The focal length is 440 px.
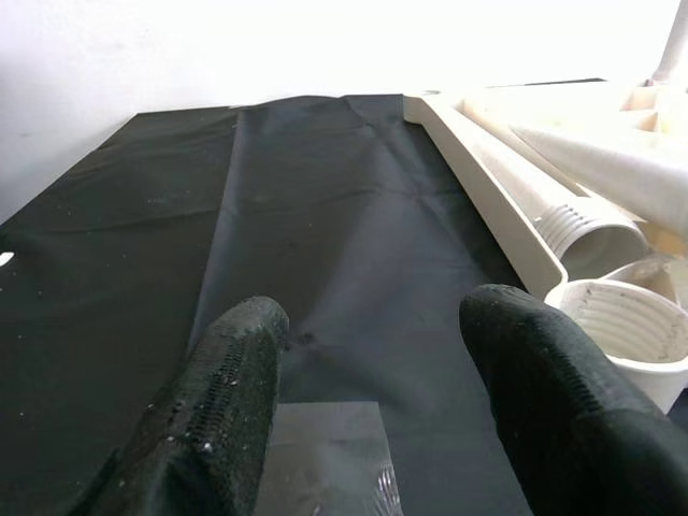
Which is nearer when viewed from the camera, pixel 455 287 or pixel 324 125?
pixel 455 287

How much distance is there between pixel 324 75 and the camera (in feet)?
2.310

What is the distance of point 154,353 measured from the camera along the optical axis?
236mm

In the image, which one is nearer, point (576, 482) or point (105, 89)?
point (576, 482)

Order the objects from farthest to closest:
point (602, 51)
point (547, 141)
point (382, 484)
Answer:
1. point (602, 51)
2. point (547, 141)
3. point (382, 484)

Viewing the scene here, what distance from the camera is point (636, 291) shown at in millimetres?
205

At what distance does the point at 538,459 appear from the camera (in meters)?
0.069

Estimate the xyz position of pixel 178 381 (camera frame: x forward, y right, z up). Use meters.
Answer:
(0.066, -0.026, -0.018)

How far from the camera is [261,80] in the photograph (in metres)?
0.690

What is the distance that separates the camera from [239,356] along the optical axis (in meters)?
0.071

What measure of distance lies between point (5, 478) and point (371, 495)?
0.151 meters

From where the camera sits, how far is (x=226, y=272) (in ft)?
0.981

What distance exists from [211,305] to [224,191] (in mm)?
177

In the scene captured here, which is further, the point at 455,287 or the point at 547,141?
the point at 547,141

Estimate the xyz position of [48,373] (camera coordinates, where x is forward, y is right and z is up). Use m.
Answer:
(0.228, -0.159, -0.060)

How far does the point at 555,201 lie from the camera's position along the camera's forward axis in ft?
0.920

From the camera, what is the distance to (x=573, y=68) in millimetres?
777

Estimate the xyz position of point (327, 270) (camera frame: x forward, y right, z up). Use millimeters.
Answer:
(294, -16, -7)

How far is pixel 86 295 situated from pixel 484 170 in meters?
0.300

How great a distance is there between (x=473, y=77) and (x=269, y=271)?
61.7 centimetres

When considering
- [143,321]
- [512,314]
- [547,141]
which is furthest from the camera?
[547,141]

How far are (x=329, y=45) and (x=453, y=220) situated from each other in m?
0.467

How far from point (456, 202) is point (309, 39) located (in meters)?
0.445
